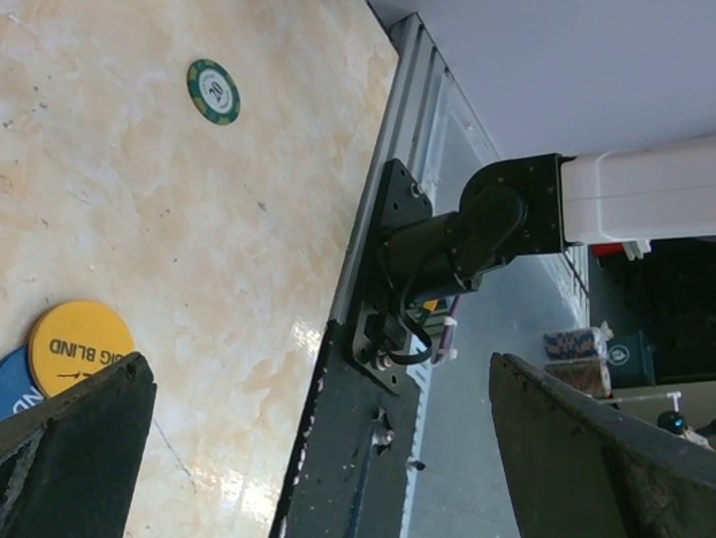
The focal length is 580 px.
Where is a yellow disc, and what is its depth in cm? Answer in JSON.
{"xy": [78, 336], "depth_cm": 24.5}
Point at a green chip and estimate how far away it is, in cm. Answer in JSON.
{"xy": [212, 90], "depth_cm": 34.7}
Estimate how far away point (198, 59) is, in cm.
34.5
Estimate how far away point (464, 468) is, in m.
0.506
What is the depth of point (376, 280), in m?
0.438
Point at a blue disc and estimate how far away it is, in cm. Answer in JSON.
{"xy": [15, 394], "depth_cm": 22.4}
